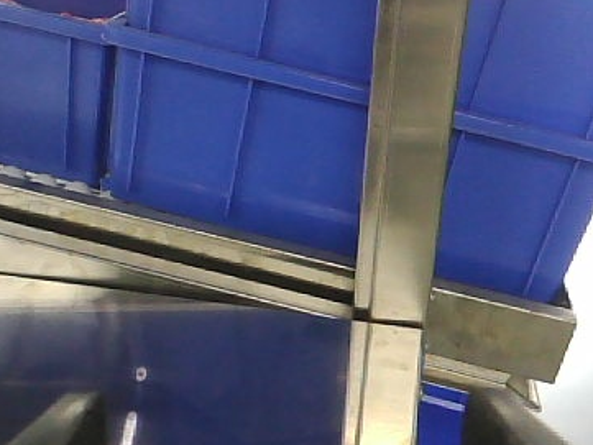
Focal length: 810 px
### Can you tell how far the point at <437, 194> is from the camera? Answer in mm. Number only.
643

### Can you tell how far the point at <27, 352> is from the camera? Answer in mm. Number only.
624

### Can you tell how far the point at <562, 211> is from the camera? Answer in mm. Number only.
737

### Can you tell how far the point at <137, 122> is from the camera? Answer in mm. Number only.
772

